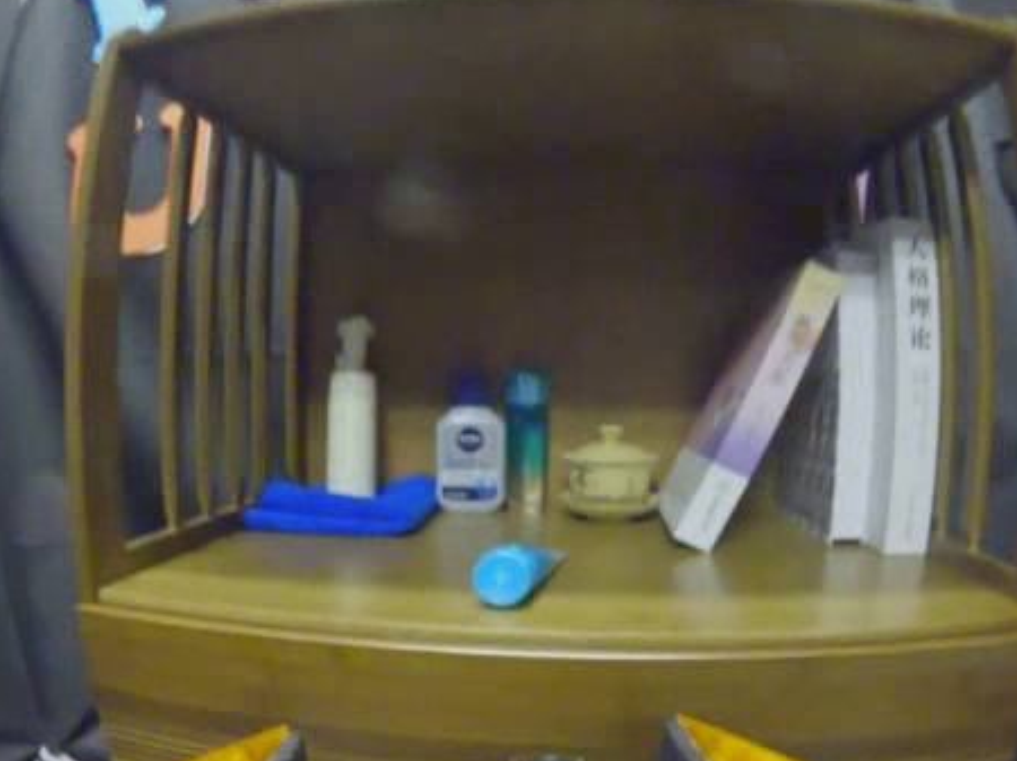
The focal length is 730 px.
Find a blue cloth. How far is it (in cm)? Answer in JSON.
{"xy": [294, 511], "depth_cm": 55.1}
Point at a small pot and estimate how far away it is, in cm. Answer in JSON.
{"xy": [606, 470], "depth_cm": 57.9}
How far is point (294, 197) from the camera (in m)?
0.63
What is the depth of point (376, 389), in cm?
65.0
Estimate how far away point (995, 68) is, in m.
0.30
